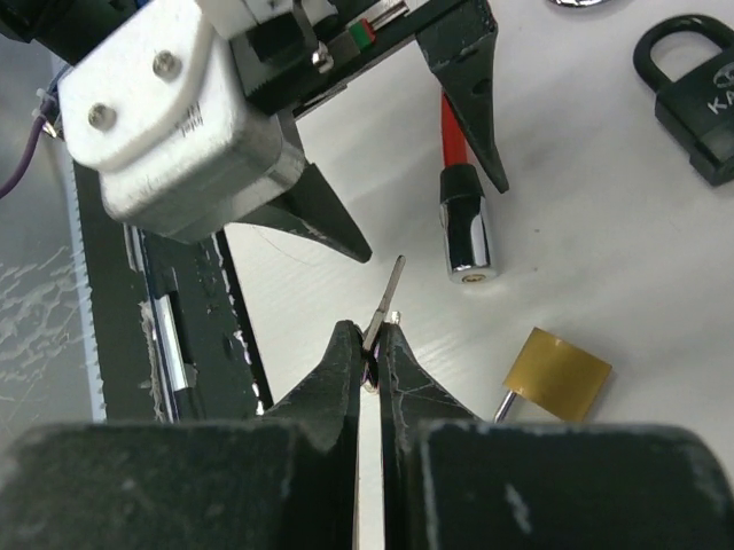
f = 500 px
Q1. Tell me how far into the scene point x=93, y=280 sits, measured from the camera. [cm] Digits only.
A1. 37.8

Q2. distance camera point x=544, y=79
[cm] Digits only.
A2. 27.5

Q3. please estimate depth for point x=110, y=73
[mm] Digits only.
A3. 109

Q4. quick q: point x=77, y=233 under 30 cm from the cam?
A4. Nope

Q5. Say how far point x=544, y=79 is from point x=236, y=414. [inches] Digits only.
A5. 10.3

